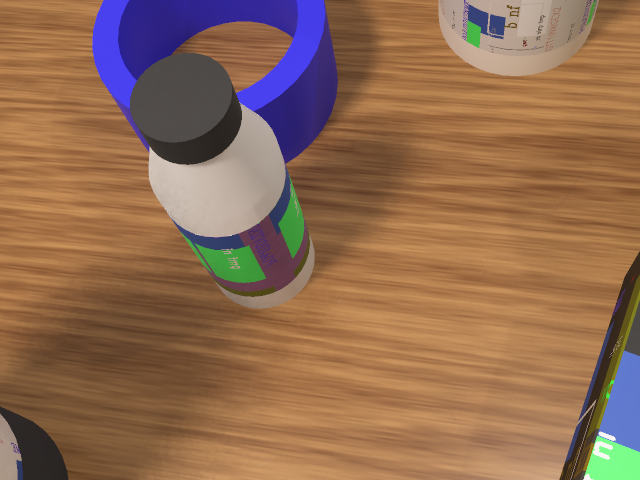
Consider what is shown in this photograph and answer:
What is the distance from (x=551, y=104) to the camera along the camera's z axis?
1.186 ft

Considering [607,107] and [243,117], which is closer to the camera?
[243,117]

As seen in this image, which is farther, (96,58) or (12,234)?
(12,234)

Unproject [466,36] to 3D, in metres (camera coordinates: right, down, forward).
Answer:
(0.063, -0.088, 0.359)

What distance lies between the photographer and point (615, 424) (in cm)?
24.2

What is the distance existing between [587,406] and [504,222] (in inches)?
3.35

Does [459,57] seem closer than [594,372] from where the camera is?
No

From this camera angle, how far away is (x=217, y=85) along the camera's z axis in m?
0.237

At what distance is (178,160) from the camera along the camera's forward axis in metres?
0.241

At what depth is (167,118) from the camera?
0.234 metres

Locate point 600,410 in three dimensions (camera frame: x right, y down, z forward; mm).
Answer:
(84, 51, 248)

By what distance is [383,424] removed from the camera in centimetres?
31.6

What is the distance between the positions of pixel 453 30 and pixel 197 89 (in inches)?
6.57

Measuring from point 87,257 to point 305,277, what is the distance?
0.098 meters

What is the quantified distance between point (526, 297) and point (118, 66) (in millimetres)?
189

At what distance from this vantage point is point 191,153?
0.777ft

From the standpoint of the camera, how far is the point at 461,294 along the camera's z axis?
1.091 feet
